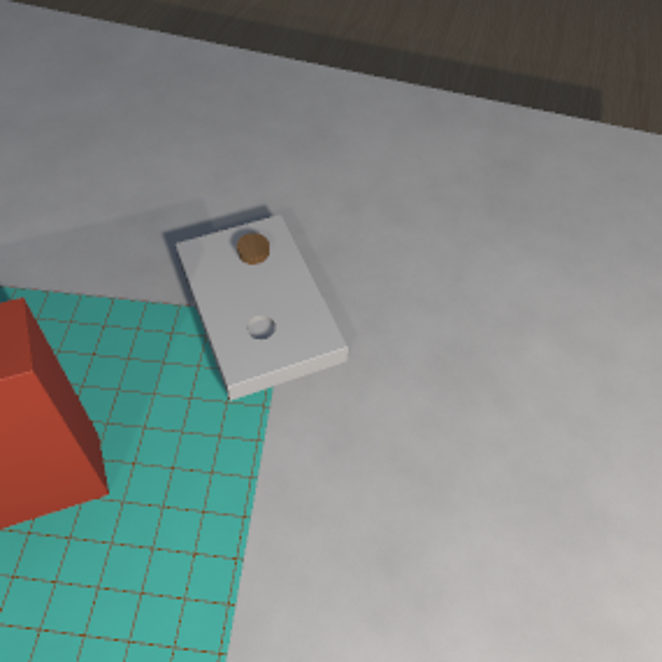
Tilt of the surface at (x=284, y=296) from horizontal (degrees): 0
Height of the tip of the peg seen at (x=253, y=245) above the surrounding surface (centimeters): 0.8
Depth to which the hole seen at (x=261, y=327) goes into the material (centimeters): 0.6
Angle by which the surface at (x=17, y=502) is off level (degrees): 90
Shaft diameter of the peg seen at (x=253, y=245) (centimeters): 2.2
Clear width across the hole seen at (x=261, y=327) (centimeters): 1.9
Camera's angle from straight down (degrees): 34
